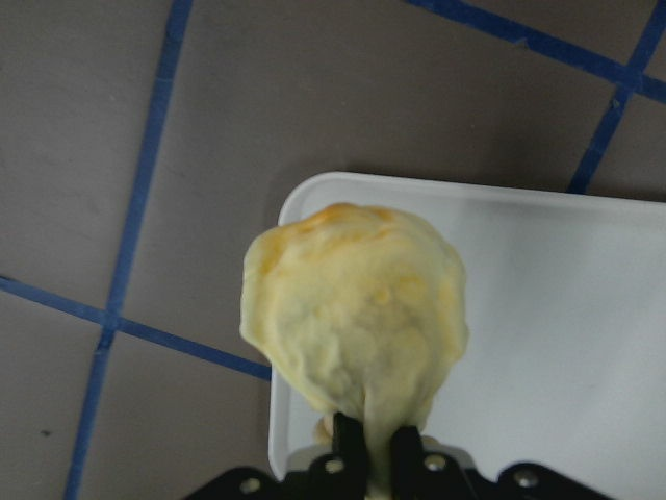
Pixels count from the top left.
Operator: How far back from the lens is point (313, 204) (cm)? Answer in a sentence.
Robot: The camera is 28.0 cm from point (313, 204).
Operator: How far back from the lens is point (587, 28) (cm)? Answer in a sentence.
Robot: The camera is 24.9 cm from point (587, 28).
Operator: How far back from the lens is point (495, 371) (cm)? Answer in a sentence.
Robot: The camera is 30.1 cm from point (495, 371).
